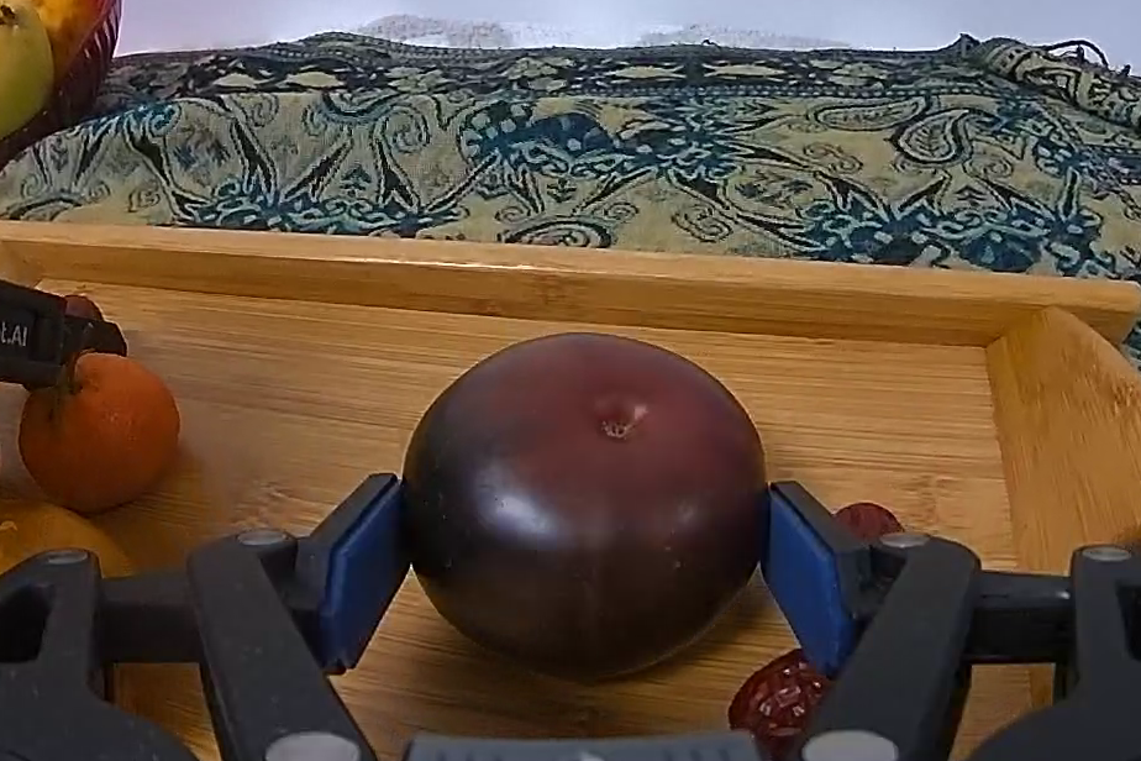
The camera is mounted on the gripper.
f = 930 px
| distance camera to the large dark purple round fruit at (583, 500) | 4.9in |
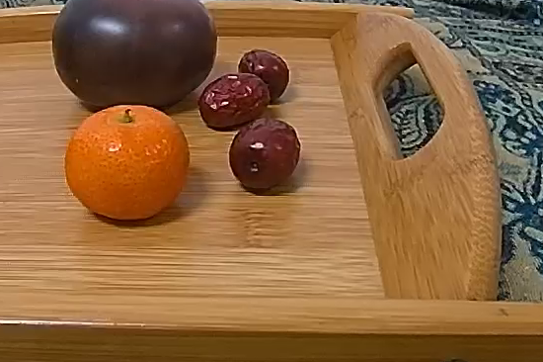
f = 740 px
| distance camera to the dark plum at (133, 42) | 10.3in |
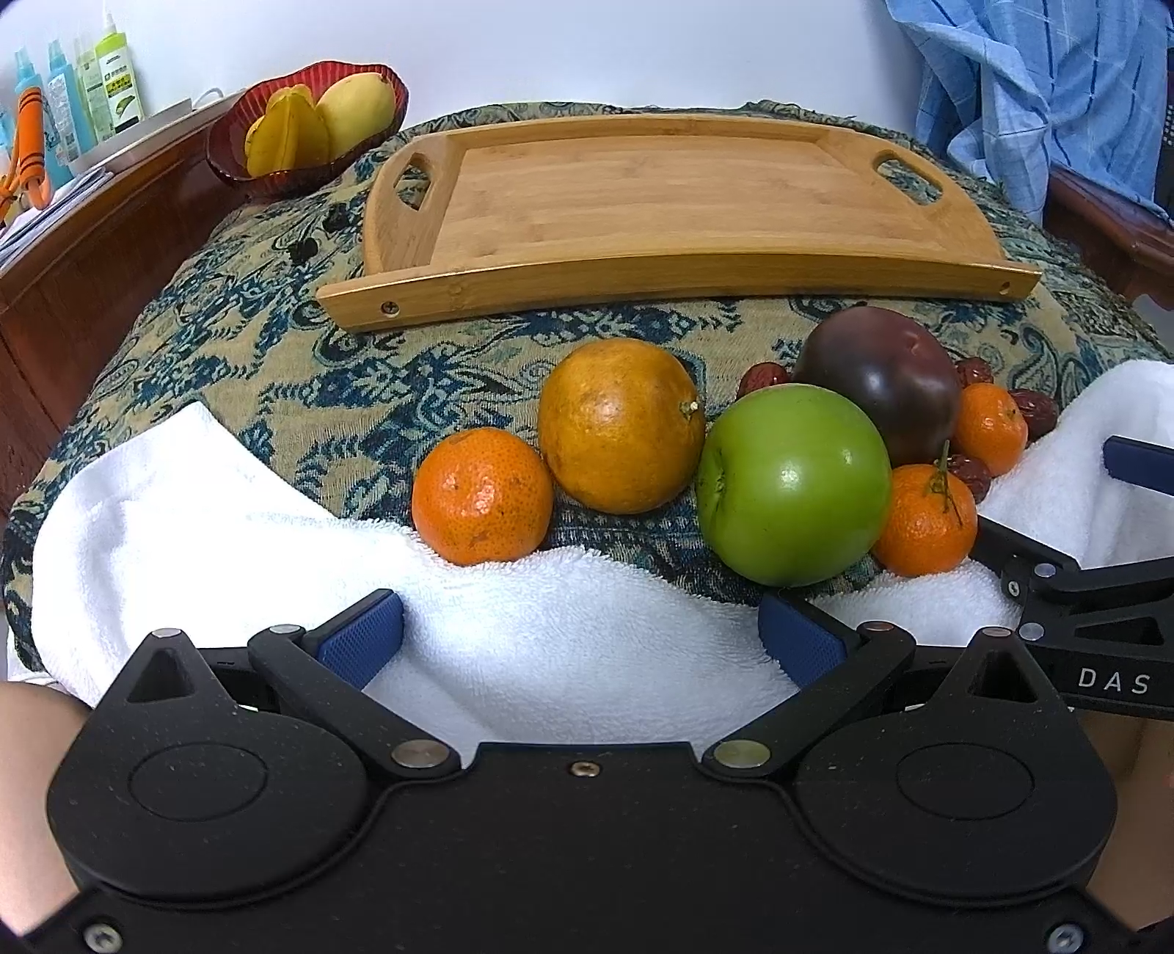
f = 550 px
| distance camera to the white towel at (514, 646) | 5.3in |
